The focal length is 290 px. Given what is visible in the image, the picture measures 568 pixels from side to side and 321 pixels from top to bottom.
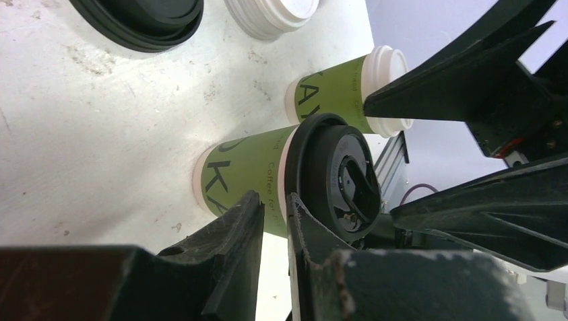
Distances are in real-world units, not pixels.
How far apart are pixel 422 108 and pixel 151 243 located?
0.21 m

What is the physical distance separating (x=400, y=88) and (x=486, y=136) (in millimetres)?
67

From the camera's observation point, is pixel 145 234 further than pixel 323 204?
Yes

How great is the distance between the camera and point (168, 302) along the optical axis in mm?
43

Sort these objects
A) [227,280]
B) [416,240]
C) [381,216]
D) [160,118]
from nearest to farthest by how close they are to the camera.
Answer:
[227,280]
[160,118]
[416,240]
[381,216]

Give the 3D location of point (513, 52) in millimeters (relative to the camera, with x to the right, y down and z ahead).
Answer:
(132, -62, 166)

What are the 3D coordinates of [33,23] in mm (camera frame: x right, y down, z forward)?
(-133, -73, 154)

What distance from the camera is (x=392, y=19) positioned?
584mm

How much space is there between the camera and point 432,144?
67.6 centimetres

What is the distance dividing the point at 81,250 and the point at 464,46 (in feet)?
0.66

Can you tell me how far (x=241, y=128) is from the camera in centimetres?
27.6

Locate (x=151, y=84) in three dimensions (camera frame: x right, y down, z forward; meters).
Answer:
(-0.094, -0.054, 0.205)

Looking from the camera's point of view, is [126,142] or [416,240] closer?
[126,142]

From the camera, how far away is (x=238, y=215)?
0.350ft

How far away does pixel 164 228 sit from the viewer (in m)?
0.21

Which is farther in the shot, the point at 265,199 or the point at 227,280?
the point at 265,199

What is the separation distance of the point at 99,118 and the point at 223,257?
156 mm

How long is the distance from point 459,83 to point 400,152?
53.6 centimetres

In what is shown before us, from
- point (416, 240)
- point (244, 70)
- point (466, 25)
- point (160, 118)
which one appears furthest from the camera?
point (466, 25)

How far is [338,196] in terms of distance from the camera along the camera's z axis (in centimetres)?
16.5

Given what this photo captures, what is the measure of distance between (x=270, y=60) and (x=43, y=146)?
22.0cm

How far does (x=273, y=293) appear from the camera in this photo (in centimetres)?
30.9

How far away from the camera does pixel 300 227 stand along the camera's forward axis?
3.69 inches
